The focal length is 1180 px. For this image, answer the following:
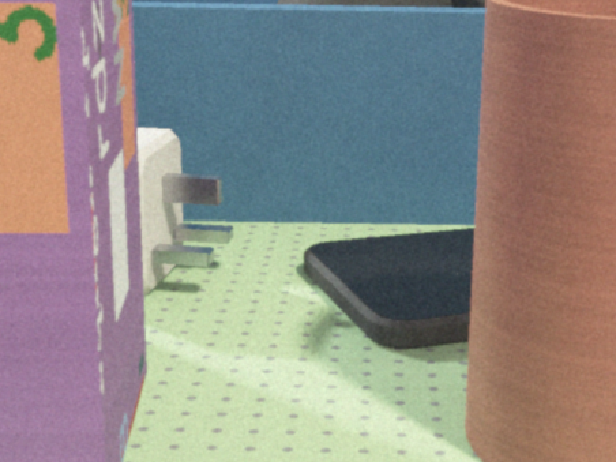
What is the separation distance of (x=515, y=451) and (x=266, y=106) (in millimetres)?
199

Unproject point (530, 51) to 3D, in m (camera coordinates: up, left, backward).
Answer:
(0.034, -0.042, -0.220)

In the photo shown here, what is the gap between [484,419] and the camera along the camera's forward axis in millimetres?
250

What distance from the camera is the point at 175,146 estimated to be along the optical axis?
363mm

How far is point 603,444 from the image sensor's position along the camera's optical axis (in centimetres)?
22.9

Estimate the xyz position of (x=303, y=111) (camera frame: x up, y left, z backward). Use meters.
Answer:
(0.041, 0.002, -0.411)

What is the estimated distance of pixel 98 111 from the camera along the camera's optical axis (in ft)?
0.725

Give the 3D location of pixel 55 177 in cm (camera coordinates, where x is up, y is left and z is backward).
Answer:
(0.9, 4.4, -21.0)

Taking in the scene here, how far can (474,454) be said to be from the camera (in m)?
0.256

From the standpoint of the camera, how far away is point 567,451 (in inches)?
9.16

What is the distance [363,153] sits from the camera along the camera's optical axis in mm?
415

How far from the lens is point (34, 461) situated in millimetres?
227

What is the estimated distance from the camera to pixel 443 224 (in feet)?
1.382
